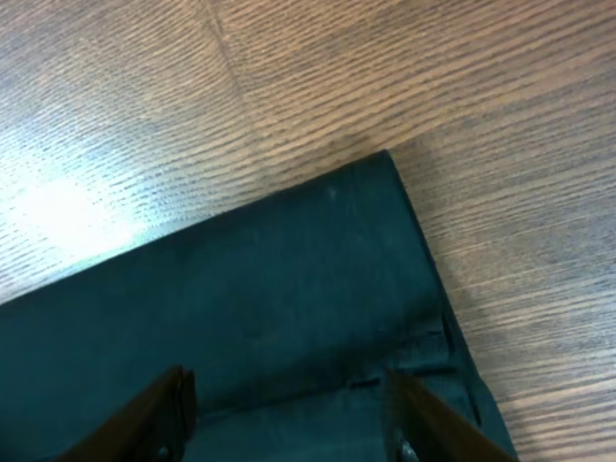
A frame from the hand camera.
### So is the surface at x=114, y=35 further from the camera than 100 mm, would you say? Yes or no?
yes

### So is the surface at x=375, y=218 further from the camera than 90 mm, would you say? Yes or no?
yes

### So is the surface at x=583, y=108 further from the camera than 70 mm, would you say? Yes or no?
yes

### So is the surface at x=168, y=128 further from the camera than 400 mm, would you say? Yes or no?
no

### So is the surface at x=7, y=296 further from the camera than 500 mm, would you say? Yes or no?
no

### So is the surface at x=301, y=155 further from the camera than 100 mm, would you say? Yes or no?
yes

### Estimate the distance between the camera and the surface at x=558, y=28. [mm] Just the number.
160

